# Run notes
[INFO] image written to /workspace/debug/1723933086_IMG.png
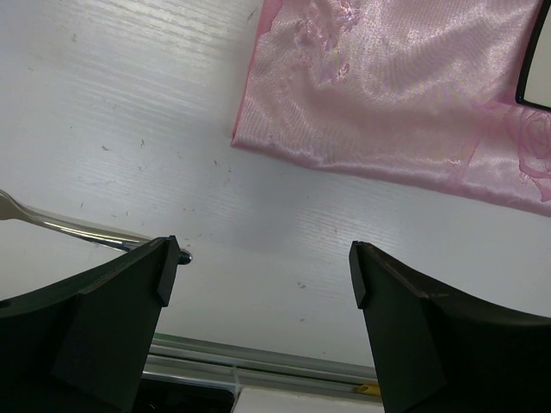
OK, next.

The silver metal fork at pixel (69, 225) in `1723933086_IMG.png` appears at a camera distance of 25.4 cm.
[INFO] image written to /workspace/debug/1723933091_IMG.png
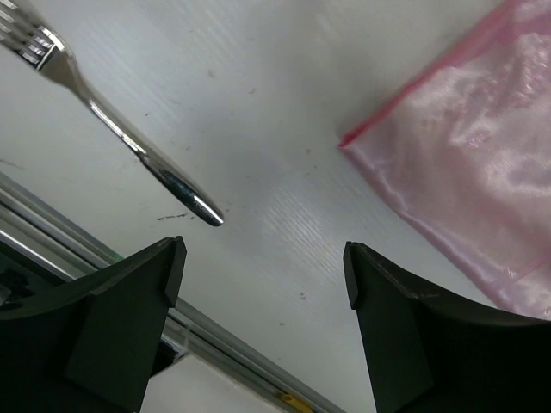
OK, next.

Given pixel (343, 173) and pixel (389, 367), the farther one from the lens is pixel (343, 173).
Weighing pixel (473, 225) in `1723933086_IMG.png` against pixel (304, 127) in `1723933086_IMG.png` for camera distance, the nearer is pixel (304, 127) in `1723933086_IMG.png`.
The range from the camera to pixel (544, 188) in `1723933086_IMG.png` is 26.0 cm.
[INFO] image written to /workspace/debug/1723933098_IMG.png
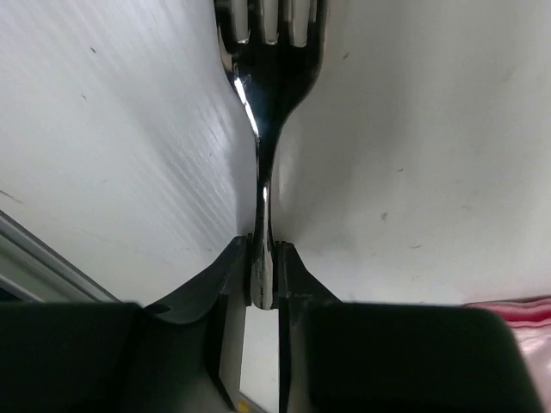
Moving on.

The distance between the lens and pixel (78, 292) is 20.0 cm.
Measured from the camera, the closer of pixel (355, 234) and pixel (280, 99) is pixel (280, 99).
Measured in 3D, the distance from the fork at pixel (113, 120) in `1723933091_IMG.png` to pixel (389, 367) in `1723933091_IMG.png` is 20.6 cm.
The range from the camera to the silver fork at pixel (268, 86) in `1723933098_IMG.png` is 9.1 cm.
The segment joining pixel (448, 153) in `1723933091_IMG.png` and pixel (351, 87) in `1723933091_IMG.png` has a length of 7.4 cm.
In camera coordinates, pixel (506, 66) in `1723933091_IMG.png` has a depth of 18.5 cm.
